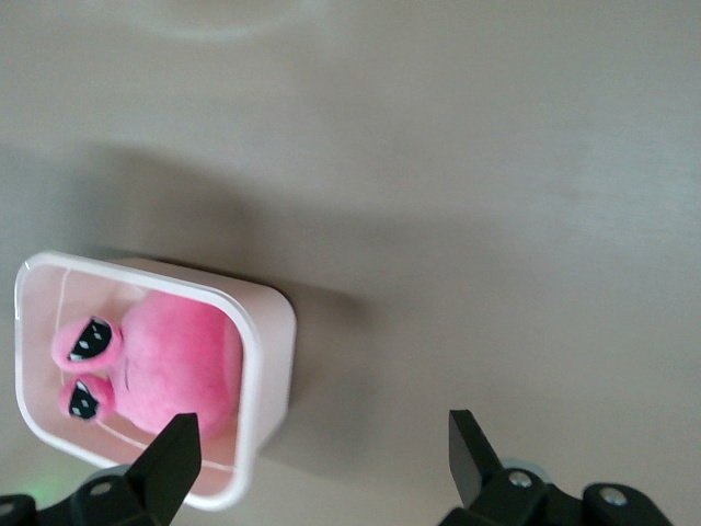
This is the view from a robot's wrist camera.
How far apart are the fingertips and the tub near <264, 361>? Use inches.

10.9 inches

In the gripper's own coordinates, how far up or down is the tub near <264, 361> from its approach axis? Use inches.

2.7 inches down

